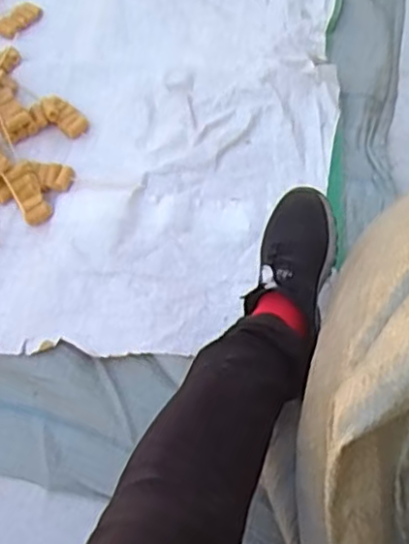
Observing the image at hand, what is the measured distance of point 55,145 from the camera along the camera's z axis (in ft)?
3.451

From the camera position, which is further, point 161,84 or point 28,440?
point 161,84

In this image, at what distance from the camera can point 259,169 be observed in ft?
3.319

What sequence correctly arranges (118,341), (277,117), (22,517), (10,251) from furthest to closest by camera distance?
(277,117)
(10,251)
(118,341)
(22,517)

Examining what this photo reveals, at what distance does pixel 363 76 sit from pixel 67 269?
0.592 meters

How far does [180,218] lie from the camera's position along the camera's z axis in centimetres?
96.0

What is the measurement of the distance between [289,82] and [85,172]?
366 millimetres

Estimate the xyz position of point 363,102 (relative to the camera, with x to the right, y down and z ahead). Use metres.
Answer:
(0.263, -0.281, 1.066)

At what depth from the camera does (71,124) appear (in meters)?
1.070

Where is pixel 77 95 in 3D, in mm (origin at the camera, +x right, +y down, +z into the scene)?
(-217, -300, 1096)

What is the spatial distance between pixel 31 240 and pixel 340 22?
696mm

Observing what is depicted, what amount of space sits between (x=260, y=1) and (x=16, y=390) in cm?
86.1

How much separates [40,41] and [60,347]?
0.627 m

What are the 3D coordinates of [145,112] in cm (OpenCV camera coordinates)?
(-9.6, -26.2, 106.2)

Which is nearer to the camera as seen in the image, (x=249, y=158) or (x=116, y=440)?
(x=116, y=440)

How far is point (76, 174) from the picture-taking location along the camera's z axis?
100.5 cm

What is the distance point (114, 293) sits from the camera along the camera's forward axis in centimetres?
89.5

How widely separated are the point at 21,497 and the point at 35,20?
0.883 m

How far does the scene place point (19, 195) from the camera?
0.972 meters

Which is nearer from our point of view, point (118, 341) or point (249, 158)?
point (118, 341)

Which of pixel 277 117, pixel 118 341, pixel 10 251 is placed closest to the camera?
pixel 118 341

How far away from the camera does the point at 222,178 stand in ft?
3.282

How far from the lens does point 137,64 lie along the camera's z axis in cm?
113.3
